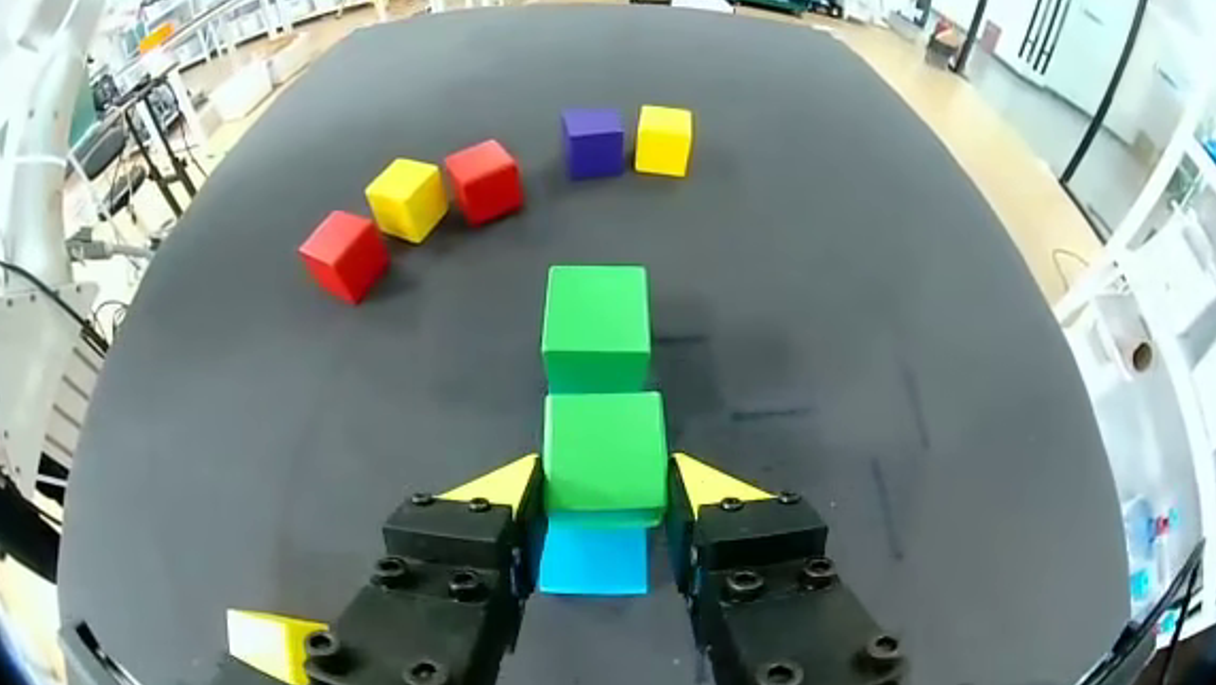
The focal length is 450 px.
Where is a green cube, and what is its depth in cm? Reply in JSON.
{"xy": [596, 324], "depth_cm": 12.3}
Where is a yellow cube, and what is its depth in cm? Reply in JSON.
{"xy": [407, 196], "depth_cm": 19.9}
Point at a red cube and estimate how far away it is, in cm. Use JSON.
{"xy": [345, 254], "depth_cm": 17.7}
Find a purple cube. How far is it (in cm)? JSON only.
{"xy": [596, 137], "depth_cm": 23.6}
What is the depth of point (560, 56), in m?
0.371
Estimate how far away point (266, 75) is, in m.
1.973
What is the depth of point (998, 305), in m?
0.215
